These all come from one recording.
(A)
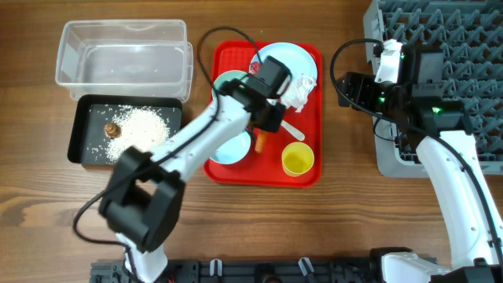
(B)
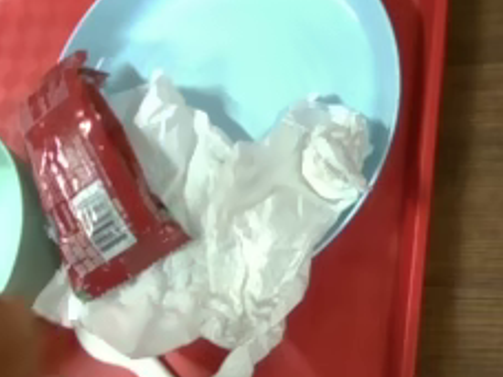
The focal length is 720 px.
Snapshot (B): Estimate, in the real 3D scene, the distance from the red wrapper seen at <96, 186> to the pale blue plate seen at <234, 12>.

114 millimetres

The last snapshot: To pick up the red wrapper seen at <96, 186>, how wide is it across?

48 millimetres

